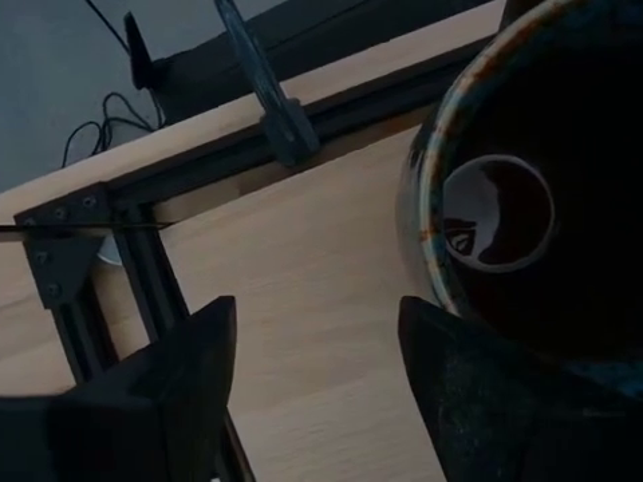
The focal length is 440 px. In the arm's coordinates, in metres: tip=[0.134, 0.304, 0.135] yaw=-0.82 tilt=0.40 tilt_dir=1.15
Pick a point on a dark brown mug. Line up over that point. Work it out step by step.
Dark brown mug: pixel (564, 188)
Spot straight below the gripper: (342, 288)
Offset right in the image ≈ 0.094 m
Offset up in the image ≈ 0.044 m
Image right, in the arm's axes = (cos(yaw), sin(yaw)) = (cos(-0.82), sin(-0.82)) = (0.682, -0.731)
Image up, in the arm's axes = (-sin(yaw), cos(yaw)) = (0.731, 0.682)
Move = offset right * image right + offset up * image up = 0.094 * (0.682, -0.731) + 0.044 * (0.731, 0.682) = (0.096, -0.039) m
Target = tip + move = (0.134, 0.304) + (0.096, -0.039) = (0.230, 0.265) m
Length of the move = sqrt(0.096^2 + (-0.039)^2) = 0.104 m
Lined up already (within 0.02 m)? 0.104 >= 0.02, so no
